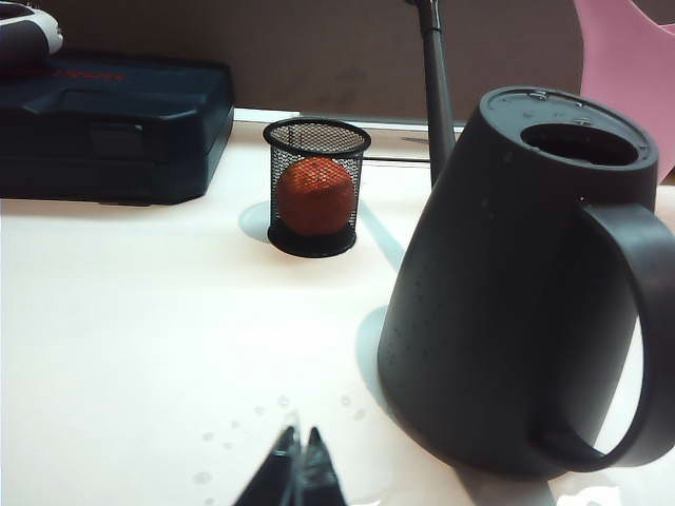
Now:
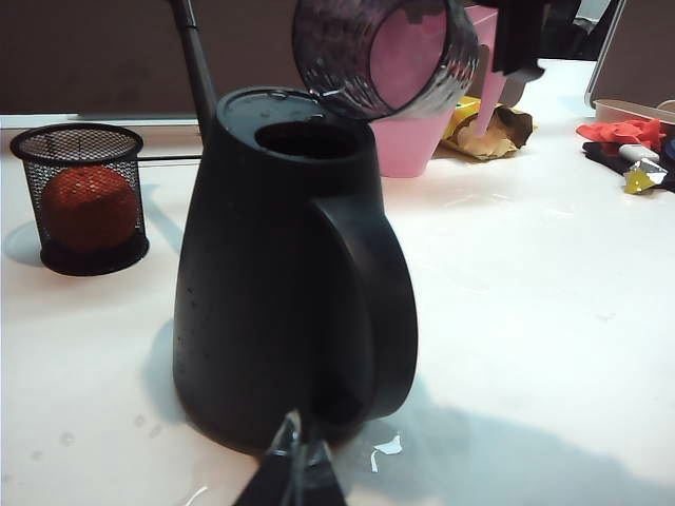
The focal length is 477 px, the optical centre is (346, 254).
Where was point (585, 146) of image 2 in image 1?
out of view
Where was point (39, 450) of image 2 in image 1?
[259, 406]
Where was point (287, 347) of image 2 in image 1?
[517, 362]
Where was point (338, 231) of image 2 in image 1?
[616, 245]
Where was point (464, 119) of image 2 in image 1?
out of view
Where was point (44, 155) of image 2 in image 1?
[287, 144]
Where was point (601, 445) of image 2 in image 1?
out of view
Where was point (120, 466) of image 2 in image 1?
[327, 440]
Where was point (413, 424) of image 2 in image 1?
[636, 483]
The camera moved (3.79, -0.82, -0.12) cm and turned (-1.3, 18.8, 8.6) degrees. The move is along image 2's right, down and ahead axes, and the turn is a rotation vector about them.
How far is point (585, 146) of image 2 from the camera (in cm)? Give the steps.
Match in image 1: out of view, so can't triangulate
Depth by eye ~ 85.5 cm
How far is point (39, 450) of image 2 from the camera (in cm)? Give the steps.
Match in image 1: (259, 406)
Lens distortion: small
Corrected for the turn = (259, 406) rotated by (1.3, -18.8, -8.6) degrees = (110, 436)
Parallax in x = 110 - 39 = 71 px
Pixels from centre = 110 - 346 = -236 px
Depth = (focal length * move right - pixels from centre * move ahead) / parallax = (477 * 3.79 - (-236) * (-0.12)) / 71 = (1807.83 - 28.32) / 71 = 1779.51 / 71 = 25.1 cm
